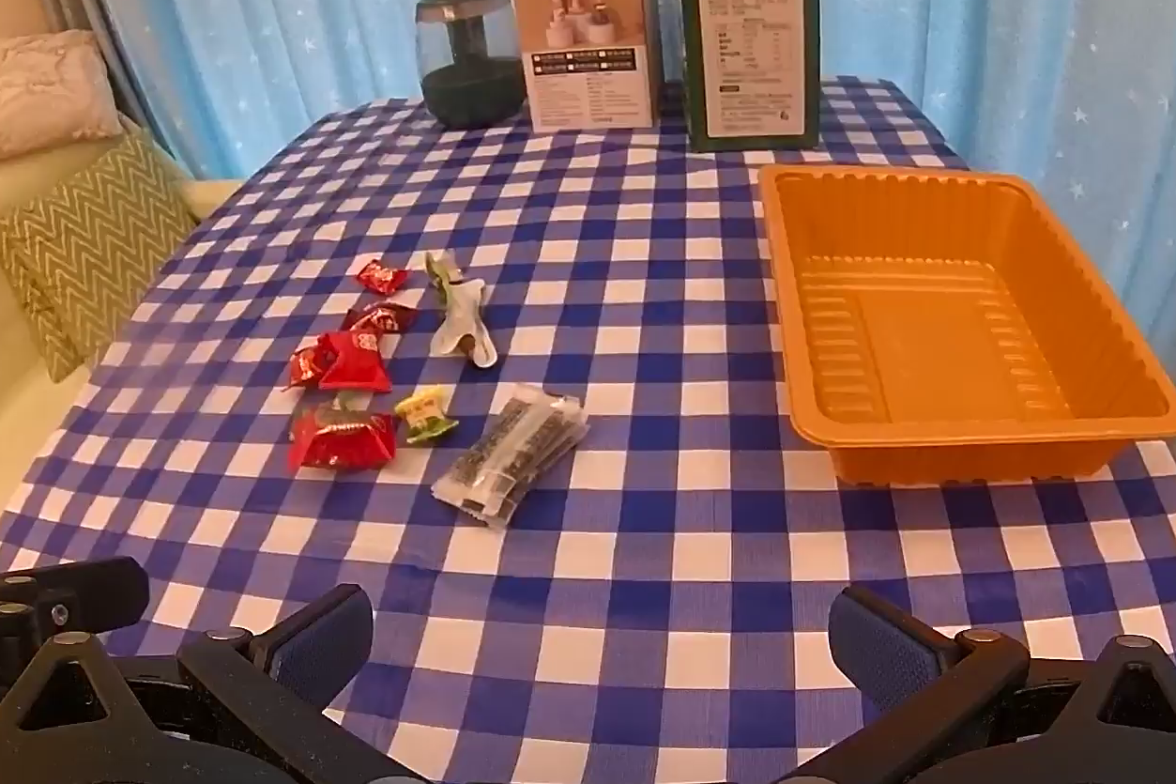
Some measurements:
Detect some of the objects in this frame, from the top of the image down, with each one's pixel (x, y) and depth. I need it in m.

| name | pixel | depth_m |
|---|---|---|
| green zigzag pillow | [94, 244] | 1.062 |
| red snack package | [376, 277] | 0.518 |
| red snack package | [380, 316] | 0.476 |
| red snack package | [358, 363] | 0.436 |
| red snack package | [308, 364] | 0.441 |
| yellow candy wrapper | [423, 414] | 0.404 |
| clear plastic snack package | [535, 427] | 0.373 |
| red snack package | [324, 434] | 0.370 |

